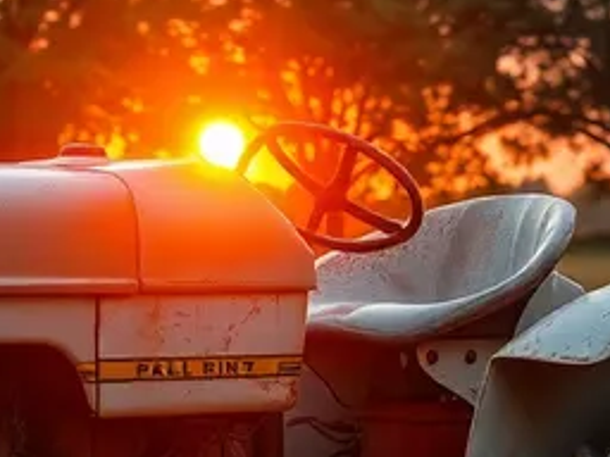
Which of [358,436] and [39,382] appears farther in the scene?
[358,436]

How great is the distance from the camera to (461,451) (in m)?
4.73

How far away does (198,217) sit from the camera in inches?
158

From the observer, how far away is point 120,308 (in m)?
3.90

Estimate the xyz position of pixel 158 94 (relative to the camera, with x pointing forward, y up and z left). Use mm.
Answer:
(43182, 2772, 3014)

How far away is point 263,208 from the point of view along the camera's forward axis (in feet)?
13.5

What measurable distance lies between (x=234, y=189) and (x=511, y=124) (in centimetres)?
4118

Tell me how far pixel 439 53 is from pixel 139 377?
39667 millimetres

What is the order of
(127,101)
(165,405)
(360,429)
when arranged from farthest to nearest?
(127,101) → (360,429) → (165,405)

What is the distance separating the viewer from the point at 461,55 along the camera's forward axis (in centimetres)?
4348

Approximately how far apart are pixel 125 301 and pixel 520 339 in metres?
0.87

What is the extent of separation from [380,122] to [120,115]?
564cm

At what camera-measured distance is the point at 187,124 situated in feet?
135

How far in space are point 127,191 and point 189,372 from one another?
0.36 m

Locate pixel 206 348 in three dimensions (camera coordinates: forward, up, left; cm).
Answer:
(401, -23, 19)

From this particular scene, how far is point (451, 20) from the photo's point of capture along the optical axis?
1759 inches

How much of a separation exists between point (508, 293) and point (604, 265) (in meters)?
29.8

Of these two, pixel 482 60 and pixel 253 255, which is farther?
pixel 482 60

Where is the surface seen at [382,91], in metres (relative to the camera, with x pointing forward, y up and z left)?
(44.31, 2.86, -1.60)

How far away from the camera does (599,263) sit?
1376 inches

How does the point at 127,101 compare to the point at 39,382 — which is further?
the point at 127,101

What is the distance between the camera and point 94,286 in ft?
12.6

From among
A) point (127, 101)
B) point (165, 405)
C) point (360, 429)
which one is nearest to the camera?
point (165, 405)
